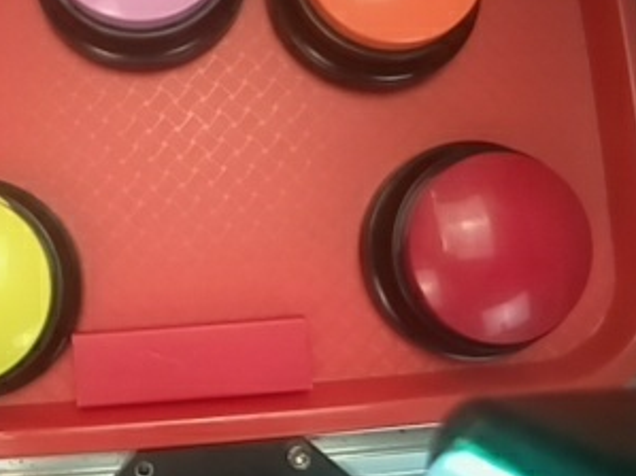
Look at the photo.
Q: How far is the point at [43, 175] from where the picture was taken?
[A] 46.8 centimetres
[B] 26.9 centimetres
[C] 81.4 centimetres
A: [B] 26.9 centimetres
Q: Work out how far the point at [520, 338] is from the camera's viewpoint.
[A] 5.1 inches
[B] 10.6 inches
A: [B] 10.6 inches
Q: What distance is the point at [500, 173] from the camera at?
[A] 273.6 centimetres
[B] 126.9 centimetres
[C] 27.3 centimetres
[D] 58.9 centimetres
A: [C] 27.3 centimetres
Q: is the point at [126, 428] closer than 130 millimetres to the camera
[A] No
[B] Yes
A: [A] No
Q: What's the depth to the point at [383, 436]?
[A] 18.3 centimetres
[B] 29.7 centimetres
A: [B] 29.7 centimetres
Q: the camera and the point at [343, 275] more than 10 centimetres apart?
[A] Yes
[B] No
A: [A] Yes
